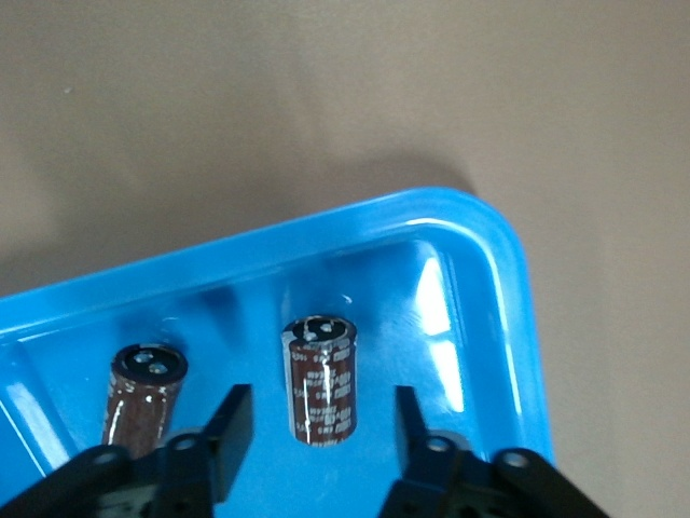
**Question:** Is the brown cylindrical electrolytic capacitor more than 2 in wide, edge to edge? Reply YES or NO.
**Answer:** NO

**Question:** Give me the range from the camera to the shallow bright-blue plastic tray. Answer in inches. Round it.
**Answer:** 6 in

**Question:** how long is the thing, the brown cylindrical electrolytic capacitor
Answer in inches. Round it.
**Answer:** 2 in

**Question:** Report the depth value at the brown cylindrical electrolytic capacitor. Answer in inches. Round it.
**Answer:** 6 in

